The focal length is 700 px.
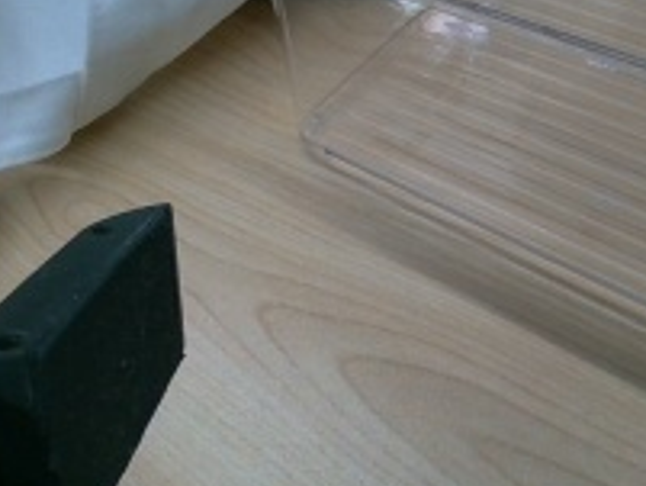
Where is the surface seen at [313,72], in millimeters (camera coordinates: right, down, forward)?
(-3, -50, 204)

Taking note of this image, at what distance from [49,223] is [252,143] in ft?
0.223

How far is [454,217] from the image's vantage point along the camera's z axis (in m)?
0.208

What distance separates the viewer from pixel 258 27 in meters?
0.278

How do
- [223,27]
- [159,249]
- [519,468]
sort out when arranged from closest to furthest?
[159,249], [519,468], [223,27]

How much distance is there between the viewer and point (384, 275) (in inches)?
7.81

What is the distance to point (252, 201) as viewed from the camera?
0.221m

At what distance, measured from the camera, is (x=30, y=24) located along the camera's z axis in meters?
0.268

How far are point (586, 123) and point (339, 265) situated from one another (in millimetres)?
97

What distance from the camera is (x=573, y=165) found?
214 millimetres

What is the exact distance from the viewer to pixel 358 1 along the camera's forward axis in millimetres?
178

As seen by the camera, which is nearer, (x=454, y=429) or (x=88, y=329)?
(x=88, y=329)

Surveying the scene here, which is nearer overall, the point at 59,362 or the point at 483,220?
the point at 59,362

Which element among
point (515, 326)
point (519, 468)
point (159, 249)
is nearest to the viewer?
point (159, 249)

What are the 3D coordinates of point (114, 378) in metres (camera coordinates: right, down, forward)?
(-0.023, 0.015, 0.081)

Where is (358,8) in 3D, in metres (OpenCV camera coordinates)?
(0.010, -0.063, 0.182)

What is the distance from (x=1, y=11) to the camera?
276mm

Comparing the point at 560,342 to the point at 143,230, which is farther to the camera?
the point at 560,342

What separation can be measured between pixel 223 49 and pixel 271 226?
0.093 meters

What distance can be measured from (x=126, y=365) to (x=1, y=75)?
0.734ft

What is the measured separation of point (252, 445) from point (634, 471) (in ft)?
0.293

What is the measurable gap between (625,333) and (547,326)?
2.0 centimetres

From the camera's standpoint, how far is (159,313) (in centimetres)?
9.4
